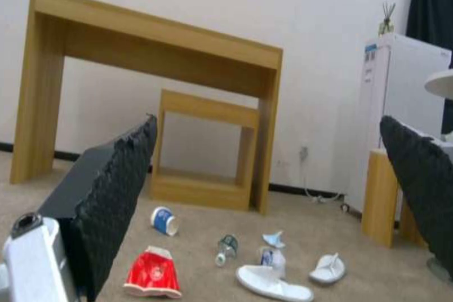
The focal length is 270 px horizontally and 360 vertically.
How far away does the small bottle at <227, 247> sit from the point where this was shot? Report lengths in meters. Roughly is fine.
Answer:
1.11 meters, roughly.
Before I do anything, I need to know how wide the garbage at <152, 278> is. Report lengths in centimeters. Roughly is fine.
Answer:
I'd put it at 14 centimeters.
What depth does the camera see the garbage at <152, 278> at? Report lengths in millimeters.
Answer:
About 817 millimeters from the camera.
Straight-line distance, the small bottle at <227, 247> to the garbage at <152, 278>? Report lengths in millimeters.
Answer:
About 358 millimeters, straight-line.
